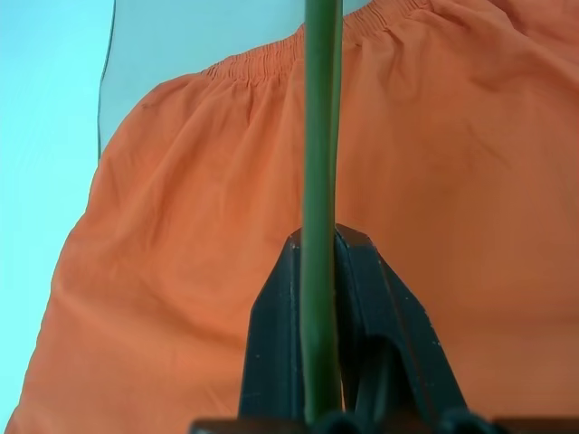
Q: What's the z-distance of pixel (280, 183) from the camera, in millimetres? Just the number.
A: 212
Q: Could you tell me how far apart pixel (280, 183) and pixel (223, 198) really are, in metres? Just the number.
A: 0.039
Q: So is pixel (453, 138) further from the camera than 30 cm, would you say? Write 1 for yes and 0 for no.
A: 0
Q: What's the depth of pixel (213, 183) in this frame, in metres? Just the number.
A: 0.231
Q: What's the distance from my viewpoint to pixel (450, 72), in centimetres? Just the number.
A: 21.4
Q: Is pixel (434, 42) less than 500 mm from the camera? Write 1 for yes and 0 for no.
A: 1
